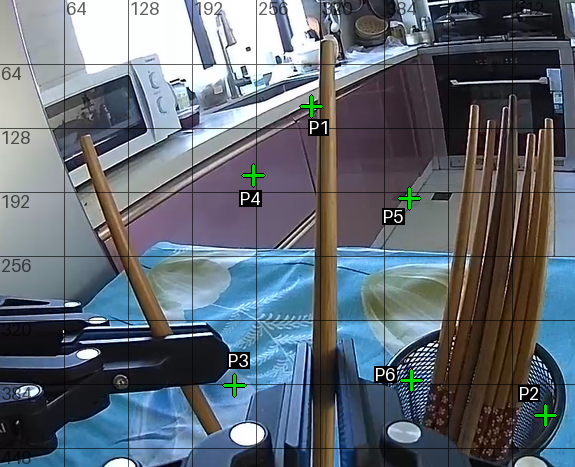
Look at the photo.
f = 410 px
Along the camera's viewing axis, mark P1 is 129cm out.
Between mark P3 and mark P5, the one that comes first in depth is mark P3.
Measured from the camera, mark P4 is 107cm away.
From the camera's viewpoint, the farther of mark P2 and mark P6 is mark P6.
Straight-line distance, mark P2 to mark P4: 98cm.
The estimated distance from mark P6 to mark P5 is 205cm.
